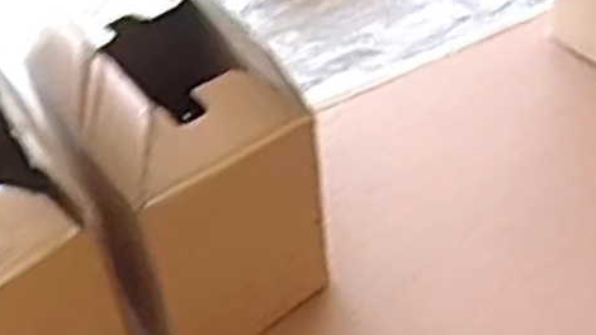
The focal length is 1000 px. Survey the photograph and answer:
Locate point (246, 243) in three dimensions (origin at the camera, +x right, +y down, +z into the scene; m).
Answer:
(-0.033, 0.049, 0.644)

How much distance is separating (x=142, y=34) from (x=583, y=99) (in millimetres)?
389

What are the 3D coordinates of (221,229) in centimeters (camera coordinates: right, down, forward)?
(-4.9, 3.9, 63.3)

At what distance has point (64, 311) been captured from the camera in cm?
57.7

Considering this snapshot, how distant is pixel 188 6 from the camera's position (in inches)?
28.39

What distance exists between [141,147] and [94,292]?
93 mm

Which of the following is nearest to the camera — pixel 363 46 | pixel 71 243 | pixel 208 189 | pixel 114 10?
pixel 71 243

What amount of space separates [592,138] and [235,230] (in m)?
0.372

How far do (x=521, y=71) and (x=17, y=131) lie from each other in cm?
51.2

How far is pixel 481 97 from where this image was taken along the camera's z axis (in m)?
0.907

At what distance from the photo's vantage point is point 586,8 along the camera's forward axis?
882 mm

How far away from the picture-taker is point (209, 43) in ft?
2.348

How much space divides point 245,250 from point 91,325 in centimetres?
11.1

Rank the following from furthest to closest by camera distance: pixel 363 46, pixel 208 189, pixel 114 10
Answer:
1. pixel 363 46
2. pixel 114 10
3. pixel 208 189

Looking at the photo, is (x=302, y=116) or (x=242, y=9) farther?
(x=242, y=9)

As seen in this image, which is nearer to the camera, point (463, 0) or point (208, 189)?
point (208, 189)

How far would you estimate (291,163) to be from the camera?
645mm

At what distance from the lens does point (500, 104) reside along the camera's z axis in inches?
35.38

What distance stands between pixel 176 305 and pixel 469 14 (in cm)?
183.7

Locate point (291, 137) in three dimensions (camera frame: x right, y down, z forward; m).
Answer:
(-0.004, -0.019, 0.632)

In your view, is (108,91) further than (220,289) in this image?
No

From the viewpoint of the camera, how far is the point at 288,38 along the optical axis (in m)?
2.348

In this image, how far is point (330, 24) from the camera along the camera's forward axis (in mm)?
2385
